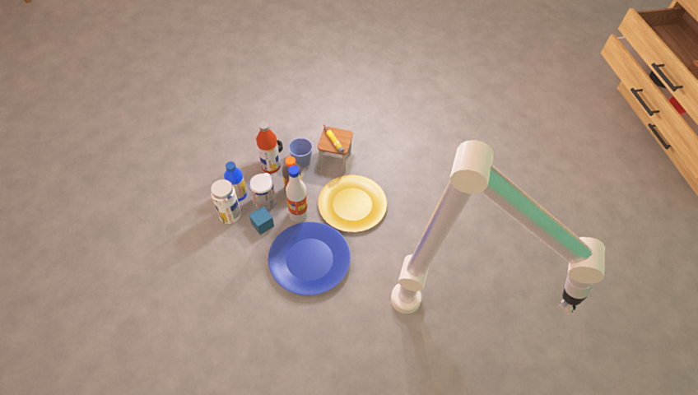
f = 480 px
which farther the surface at <102, 330> vs the plate @ <352, 203>:
plate @ <352, 203>
camera depth of the marker @ <334, 140> (m):
1.55
measured depth of the bottle @ <267, 149> (m):
1.53
depth difference (the cup @ <301, 149> farther than the surface at <293, 290>) (m):
0.29
viewer distance to the surface at <109, 24> (m):
2.07
camera-to-surface at <256, 35> distance (m):
2.05
